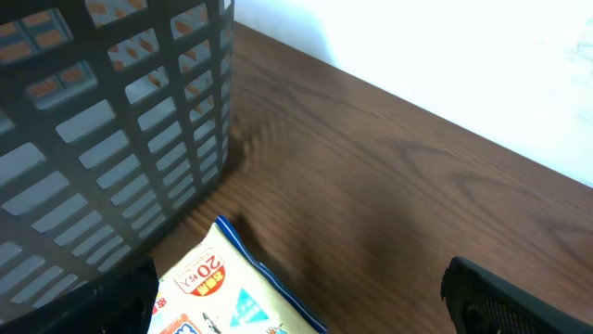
Input: Report the depth value at the point at (70, 85).
A) 253 millimetres B) 66 millimetres C) 494 millimetres D) 129 millimetres
Output: D
Input: I'd like to know the distance between the point at (124, 311) and the point at (233, 217).
A) 156 millimetres B) 245 millimetres
Output: B
Input: What's the range from the camera to the point at (258, 287)?
A) 251 millimetres B) 137 millimetres C) 462 millimetres D) 849 millimetres
Output: A
